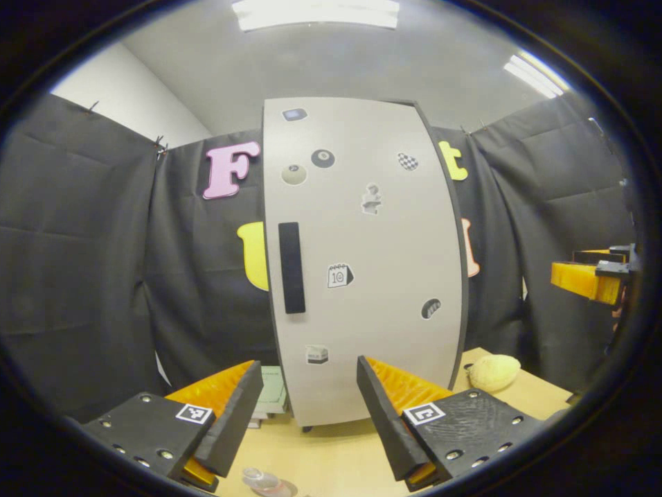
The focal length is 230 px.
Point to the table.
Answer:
(325, 457)

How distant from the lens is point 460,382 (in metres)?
0.55

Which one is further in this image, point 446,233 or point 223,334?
point 223,334

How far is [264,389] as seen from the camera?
0.54 meters

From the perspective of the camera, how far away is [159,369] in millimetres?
698

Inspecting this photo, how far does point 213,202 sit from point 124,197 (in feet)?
1.59

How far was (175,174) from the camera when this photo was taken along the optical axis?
2.937ft

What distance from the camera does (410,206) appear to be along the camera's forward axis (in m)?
0.35

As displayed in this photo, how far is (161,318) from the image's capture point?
75.4 centimetres

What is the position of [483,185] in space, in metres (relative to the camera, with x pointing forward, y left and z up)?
(0.955, -0.846, 0.389)

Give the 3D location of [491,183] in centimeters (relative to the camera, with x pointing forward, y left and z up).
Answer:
(95.2, -91.8, 41.3)

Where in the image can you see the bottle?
(261, 480)

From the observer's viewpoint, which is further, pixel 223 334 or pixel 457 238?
pixel 223 334

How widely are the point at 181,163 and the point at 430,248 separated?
48.74 inches

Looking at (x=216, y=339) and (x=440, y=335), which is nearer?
(x=440, y=335)

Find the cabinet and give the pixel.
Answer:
(363, 276)

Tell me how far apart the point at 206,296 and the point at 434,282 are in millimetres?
853

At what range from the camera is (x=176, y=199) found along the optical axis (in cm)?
86.5

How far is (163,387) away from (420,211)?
4.346 feet

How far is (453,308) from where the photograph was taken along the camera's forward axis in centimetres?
34.3
